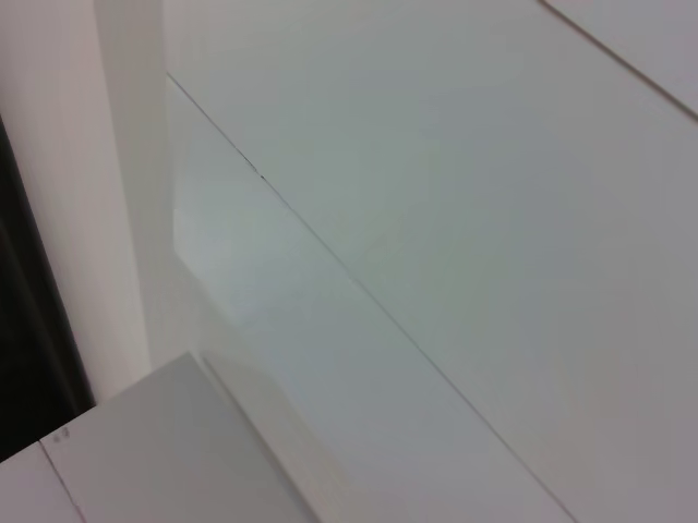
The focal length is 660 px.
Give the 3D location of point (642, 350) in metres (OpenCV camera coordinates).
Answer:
(0.192, 0.058, 0.446)

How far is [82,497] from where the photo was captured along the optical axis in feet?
4.205

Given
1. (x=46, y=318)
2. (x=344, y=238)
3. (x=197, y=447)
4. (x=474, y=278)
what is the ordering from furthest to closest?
1. (x=46, y=318)
2. (x=197, y=447)
3. (x=344, y=238)
4. (x=474, y=278)

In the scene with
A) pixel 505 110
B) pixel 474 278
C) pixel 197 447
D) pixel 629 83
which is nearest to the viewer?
pixel 629 83

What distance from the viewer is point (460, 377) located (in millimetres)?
625

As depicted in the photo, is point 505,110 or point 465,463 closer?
point 505,110

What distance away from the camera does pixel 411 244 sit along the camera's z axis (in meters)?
0.591

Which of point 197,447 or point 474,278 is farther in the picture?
point 197,447

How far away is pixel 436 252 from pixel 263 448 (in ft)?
2.894

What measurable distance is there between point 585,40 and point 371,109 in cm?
21.0

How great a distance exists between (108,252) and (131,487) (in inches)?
22.00

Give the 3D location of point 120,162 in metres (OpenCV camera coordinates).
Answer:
(-0.432, -0.185, 1.219)

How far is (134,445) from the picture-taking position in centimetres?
132.9

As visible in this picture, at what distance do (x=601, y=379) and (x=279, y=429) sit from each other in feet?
2.584

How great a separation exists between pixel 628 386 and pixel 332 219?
0.330m

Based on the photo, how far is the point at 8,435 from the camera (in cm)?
343.1

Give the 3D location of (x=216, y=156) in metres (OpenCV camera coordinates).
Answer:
(-0.176, -0.135, 0.832)

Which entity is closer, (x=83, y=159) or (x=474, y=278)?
(x=474, y=278)

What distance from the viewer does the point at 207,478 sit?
129.7 cm

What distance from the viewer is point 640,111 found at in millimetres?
372

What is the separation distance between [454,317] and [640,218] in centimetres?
21.9

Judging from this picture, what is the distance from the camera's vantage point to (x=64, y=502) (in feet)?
4.190

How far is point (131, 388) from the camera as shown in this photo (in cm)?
138.8
